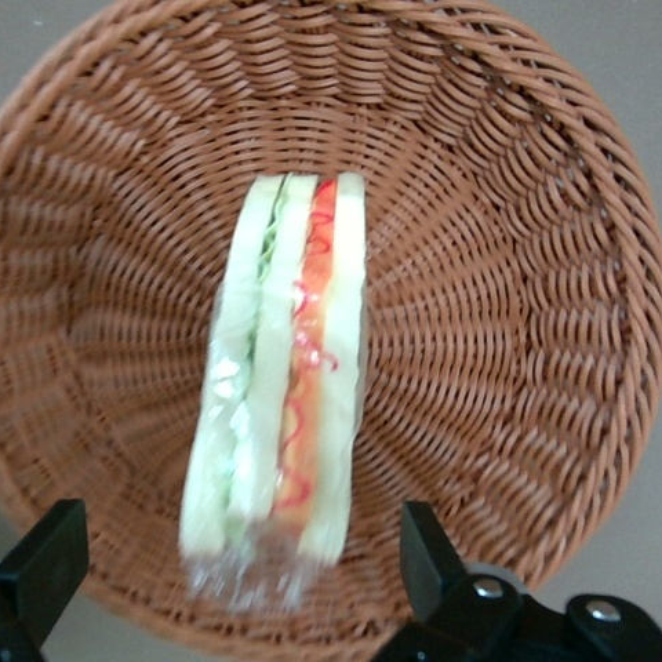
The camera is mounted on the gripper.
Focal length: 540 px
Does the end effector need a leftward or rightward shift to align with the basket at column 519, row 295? Right
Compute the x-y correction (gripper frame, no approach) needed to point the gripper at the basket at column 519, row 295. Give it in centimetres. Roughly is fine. 12 centimetres to the right, 6 centimetres up
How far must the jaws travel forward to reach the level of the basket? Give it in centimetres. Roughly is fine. Approximately 10 centimetres
